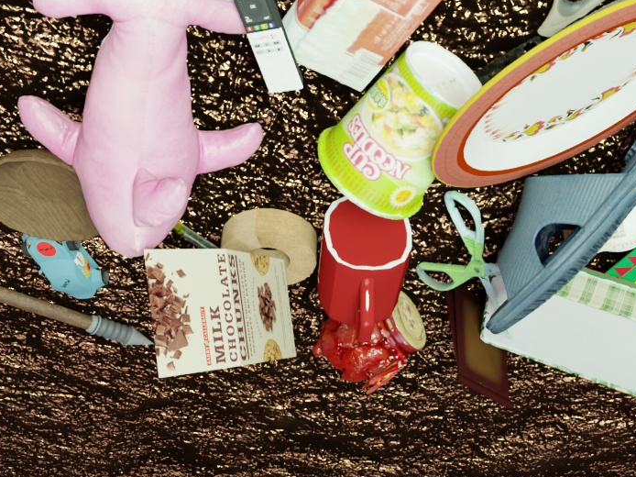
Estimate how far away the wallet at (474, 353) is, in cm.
89.3
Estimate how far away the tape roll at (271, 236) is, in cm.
82.1
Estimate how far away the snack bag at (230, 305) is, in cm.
71.2
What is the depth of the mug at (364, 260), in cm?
77.8
